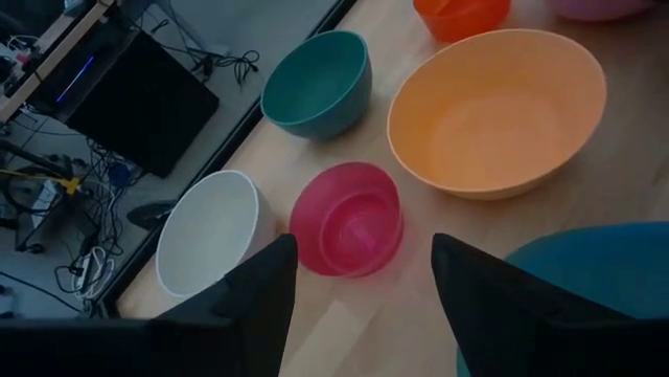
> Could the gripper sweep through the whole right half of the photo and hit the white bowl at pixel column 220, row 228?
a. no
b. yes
a
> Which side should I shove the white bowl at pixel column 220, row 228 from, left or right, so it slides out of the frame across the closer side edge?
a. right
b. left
a
